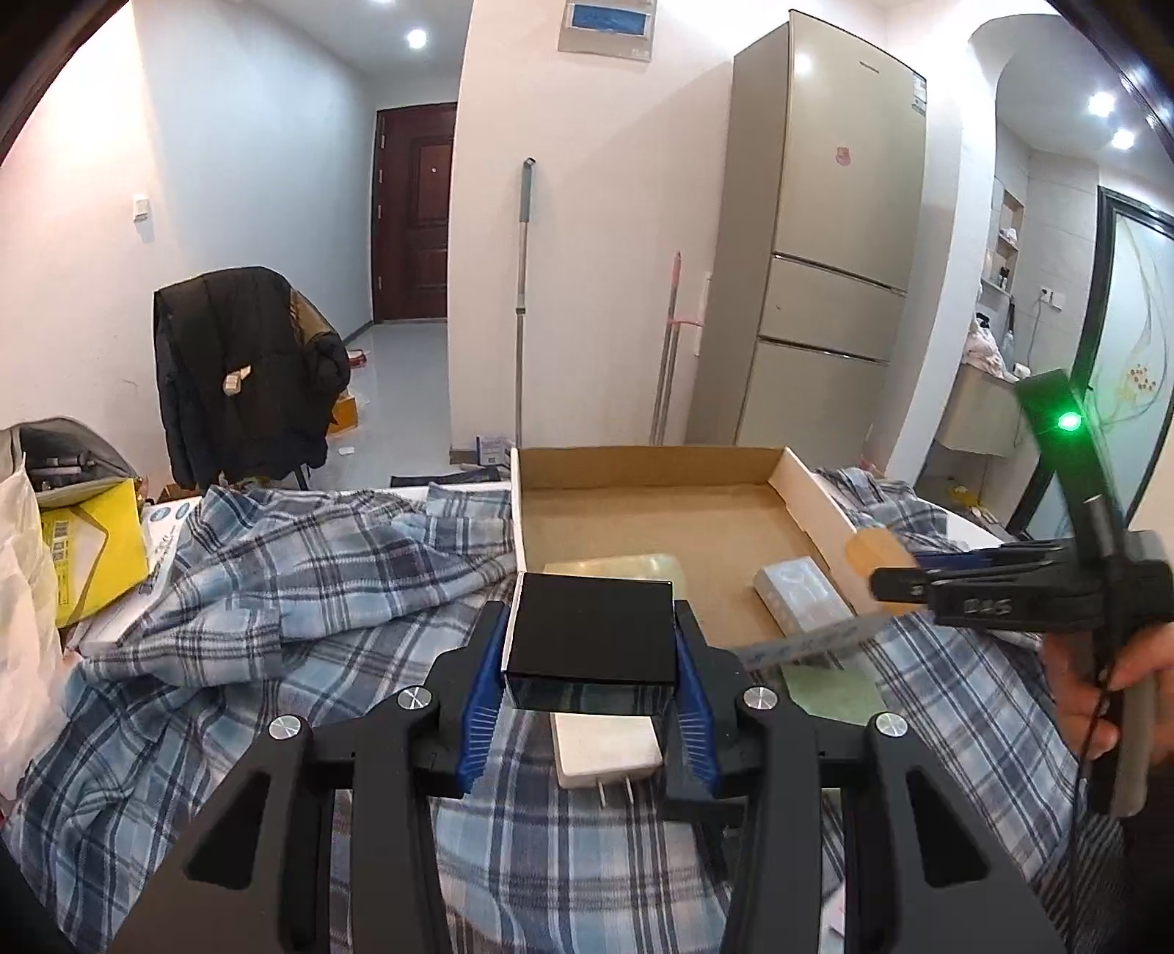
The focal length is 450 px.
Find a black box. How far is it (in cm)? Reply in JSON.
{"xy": [593, 643], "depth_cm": 9.7}
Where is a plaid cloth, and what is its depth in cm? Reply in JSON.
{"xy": [307, 604], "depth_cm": 22.1}
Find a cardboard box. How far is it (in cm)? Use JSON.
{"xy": [731, 511], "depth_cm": 35.7}
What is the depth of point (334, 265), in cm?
270.3
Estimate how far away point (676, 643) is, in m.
0.097
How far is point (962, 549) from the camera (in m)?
0.290
